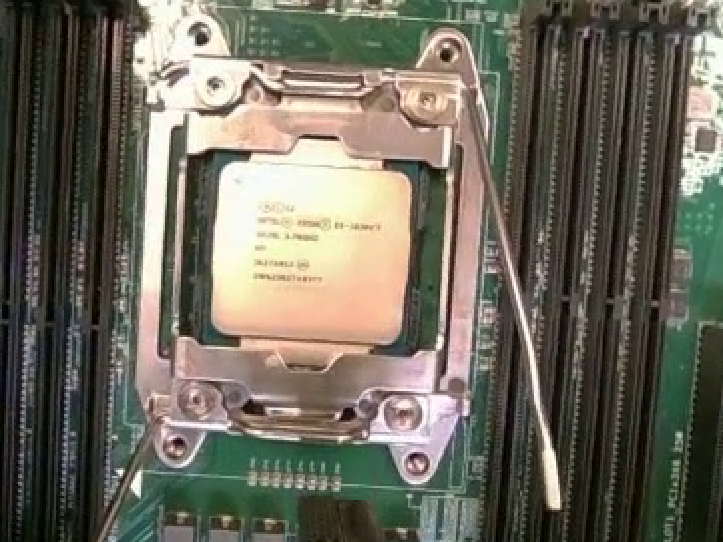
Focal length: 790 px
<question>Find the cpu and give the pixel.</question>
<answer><307, 256></answer>
